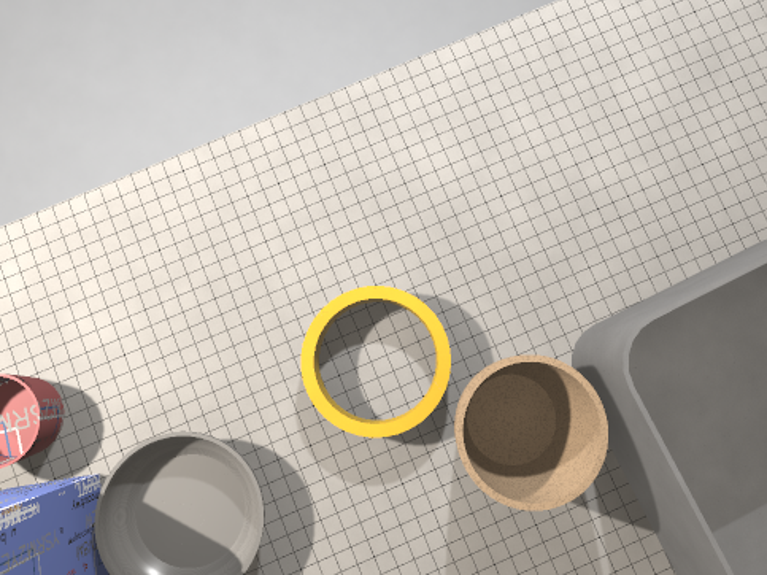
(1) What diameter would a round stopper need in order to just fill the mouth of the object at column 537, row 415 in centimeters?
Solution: 7.4
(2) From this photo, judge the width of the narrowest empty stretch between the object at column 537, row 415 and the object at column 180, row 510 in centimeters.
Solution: 12.0
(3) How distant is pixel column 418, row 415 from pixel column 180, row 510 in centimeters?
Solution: 16.0
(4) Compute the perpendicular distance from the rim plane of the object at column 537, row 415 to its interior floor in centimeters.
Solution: 6.8
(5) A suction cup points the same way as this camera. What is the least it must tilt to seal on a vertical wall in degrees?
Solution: 83
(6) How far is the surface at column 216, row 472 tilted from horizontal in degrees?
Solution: 1
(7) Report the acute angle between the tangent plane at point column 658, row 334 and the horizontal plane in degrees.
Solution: 0
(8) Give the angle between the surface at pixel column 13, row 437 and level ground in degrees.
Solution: 0
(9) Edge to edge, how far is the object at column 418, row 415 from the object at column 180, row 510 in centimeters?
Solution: 5.2
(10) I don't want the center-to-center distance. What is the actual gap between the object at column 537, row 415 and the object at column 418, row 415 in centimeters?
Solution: 1.1
